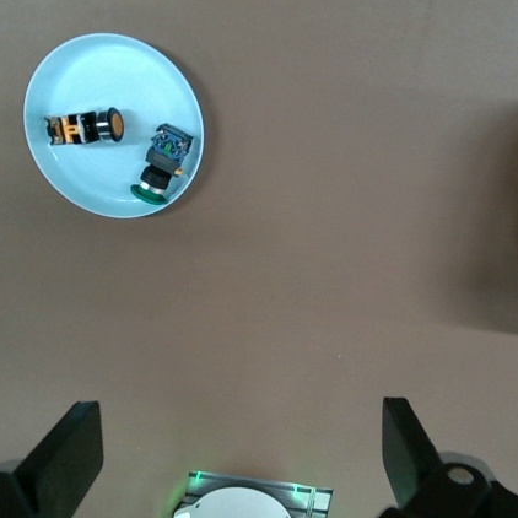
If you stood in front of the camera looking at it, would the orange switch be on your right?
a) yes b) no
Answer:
a)
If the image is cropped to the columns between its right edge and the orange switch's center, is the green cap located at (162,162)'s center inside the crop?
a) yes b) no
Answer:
a)
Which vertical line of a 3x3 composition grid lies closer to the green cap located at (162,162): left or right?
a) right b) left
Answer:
b)
